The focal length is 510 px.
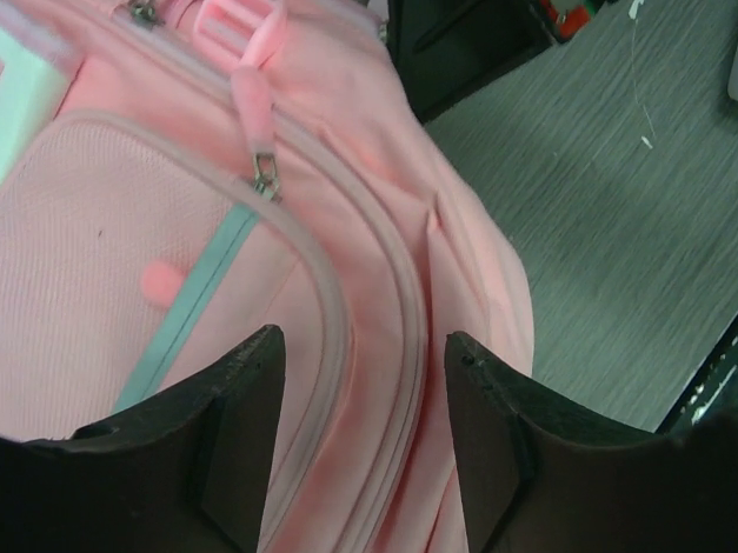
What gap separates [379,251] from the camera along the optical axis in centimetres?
17.3

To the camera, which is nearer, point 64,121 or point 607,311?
point 64,121

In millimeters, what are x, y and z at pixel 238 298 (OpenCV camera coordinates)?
(-46, 8, 178)

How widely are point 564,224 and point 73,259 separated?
24.3 centimetres

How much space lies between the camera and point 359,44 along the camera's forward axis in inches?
7.36

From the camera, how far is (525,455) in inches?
2.80

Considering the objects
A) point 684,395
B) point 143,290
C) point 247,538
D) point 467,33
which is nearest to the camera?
point 247,538

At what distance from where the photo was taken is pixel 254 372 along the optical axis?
11.1 centimetres

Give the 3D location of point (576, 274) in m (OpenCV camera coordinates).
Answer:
(0.116, -0.001, 0.283)

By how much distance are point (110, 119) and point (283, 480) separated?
0.151 meters

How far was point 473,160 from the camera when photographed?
292 millimetres

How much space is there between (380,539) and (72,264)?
151 mm

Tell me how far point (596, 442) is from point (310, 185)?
0.134 metres

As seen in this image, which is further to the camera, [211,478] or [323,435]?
[323,435]

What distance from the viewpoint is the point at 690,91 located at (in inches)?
11.66

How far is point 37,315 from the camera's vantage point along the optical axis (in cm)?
18.8

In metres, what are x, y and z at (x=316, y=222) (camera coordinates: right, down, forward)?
(-0.019, -0.019, 0.179)

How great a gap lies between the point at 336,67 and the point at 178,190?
0.074 metres

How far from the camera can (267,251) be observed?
0.579 ft

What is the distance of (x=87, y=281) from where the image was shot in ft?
0.622

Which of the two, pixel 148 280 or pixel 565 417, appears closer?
pixel 565 417

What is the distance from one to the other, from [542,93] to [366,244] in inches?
7.35

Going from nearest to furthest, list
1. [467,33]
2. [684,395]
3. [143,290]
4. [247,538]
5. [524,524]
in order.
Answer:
[524,524], [247,538], [467,33], [143,290], [684,395]
